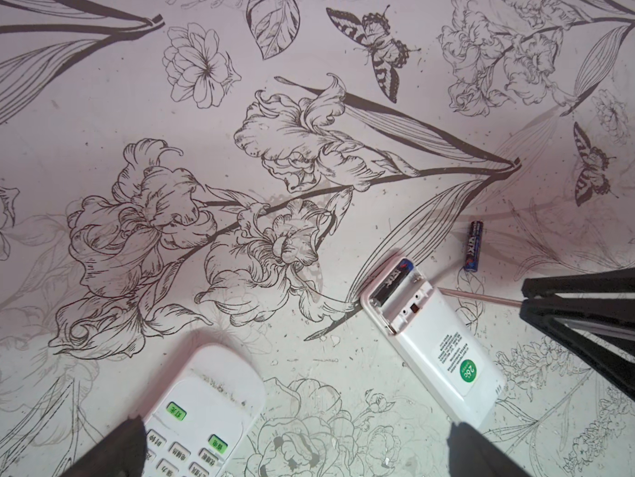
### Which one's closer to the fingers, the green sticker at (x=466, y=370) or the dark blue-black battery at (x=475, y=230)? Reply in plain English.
Of the green sticker at (x=466, y=370) and the dark blue-black battery at (x=475, y=230), the manipulator's fingertips sit nearer to the green sticker.

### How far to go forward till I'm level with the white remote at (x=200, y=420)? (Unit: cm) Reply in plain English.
For the fingertips to be even with the white remote at (x=200, y=420), the arm must advance 6.5 cm.

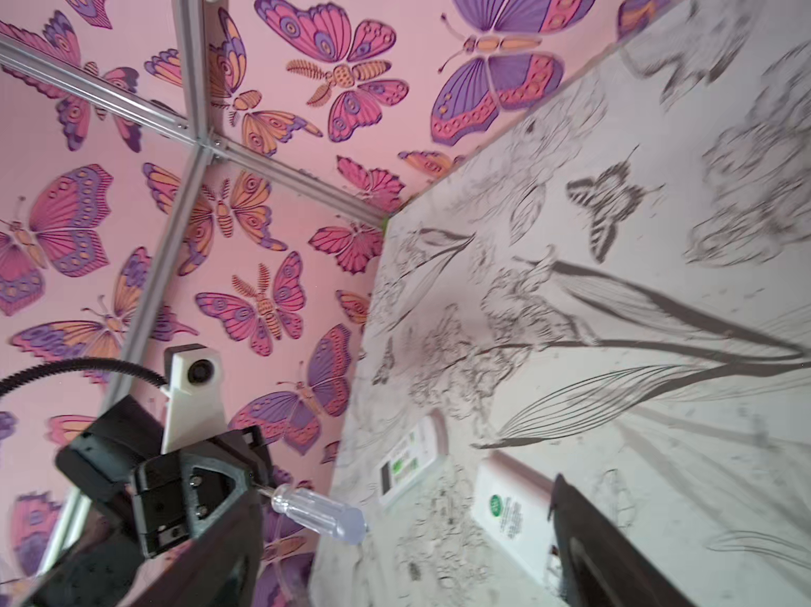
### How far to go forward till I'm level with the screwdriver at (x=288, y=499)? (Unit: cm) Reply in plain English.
For the fingertips to be even with the screwdriver at (x=288, y=499), the arm must advance 7.6 cm.

